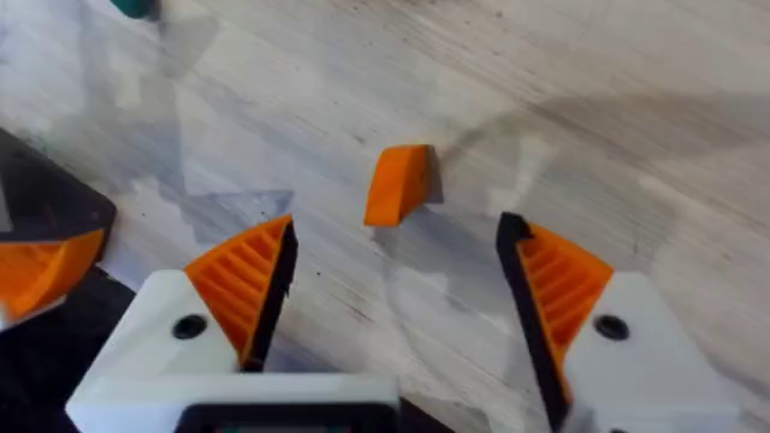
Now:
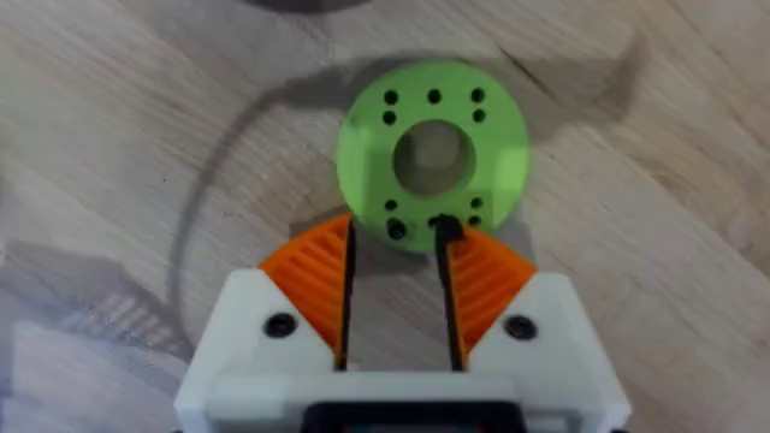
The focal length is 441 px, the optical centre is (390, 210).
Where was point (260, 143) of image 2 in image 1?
out of view
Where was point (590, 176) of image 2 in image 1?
out of view
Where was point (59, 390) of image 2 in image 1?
[209, 150]
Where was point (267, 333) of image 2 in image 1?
on the gripper
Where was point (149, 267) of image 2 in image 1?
[249, 47]
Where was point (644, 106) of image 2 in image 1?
out of view
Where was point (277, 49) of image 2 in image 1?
out of view
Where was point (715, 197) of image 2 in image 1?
out of view
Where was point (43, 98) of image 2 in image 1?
out of view
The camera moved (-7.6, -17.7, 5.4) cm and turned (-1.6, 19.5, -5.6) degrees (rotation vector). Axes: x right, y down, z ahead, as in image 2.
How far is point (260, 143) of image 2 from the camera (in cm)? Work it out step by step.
In image 1: out of view, so can't triangulate
Depth ≈ 21.2 cm
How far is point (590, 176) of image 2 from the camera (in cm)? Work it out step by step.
In image 1: out of view, so can't triangulate
Depth ≈ 22.2 cm
